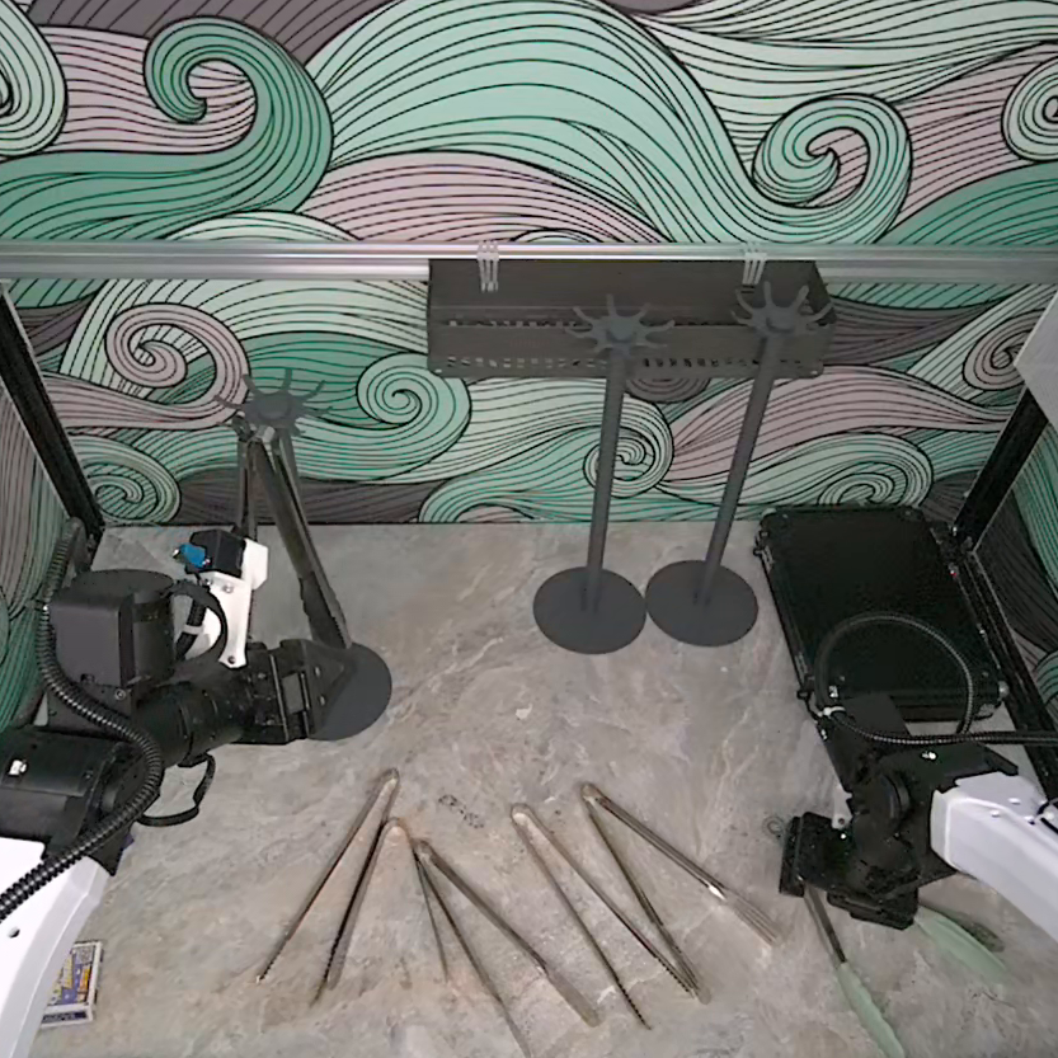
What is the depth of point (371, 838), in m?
0.943
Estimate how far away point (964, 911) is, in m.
0.899
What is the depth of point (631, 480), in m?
1.233
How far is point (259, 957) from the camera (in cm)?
87.2
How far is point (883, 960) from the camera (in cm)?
87.0
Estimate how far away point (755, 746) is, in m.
1.021
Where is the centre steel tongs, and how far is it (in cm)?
(465, 921), 89.6 cm
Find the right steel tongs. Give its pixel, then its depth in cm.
(529, 849), 94.2 cm
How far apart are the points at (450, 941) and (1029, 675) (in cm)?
79.6
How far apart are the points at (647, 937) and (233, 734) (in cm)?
48.1
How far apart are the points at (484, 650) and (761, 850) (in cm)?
38.2
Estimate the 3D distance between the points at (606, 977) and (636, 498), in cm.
63.3
